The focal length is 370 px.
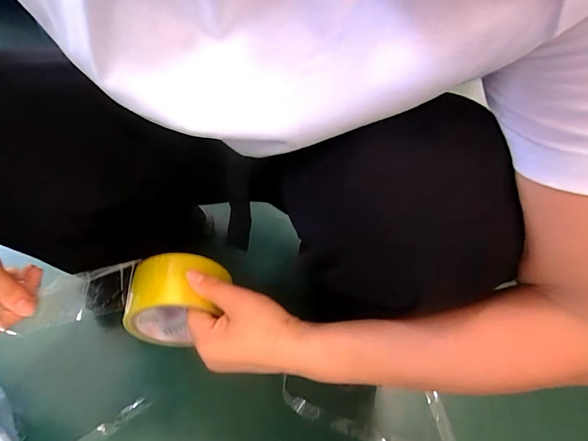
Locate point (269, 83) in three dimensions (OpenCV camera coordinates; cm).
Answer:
(-1.6, -8.7, 23.8)

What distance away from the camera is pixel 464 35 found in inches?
6.81

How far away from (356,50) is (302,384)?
1.467 feet

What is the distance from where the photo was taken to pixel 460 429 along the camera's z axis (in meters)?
0.503

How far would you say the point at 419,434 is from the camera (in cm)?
49.3

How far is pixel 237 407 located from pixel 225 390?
0.094ft

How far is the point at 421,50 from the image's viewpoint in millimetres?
184

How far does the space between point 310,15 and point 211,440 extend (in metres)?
0.505

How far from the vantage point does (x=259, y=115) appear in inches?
9.72

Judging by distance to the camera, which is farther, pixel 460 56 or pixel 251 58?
pixel 251 58

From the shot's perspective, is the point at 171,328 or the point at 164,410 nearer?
the point at 171,328

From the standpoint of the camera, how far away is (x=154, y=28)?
24.2 centimetres

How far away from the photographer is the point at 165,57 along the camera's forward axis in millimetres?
250

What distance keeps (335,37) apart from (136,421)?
52.0cm

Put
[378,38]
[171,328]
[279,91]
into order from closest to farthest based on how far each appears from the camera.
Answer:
[378,38] → [279,91] → [171,328]

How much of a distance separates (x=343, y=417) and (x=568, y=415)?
0.310m

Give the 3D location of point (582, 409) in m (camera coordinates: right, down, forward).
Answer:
(0.402, 0.264, 0.530)

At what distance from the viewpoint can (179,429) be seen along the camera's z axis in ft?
1.596

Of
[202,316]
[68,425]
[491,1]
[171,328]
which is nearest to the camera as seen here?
[491,1]

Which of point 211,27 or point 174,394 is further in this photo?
point 174,394

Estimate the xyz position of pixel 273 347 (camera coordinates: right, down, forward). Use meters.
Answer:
(-0.016, 0.100, 0.291)

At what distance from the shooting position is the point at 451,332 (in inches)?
9.56

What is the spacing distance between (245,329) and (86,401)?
1.730 feet
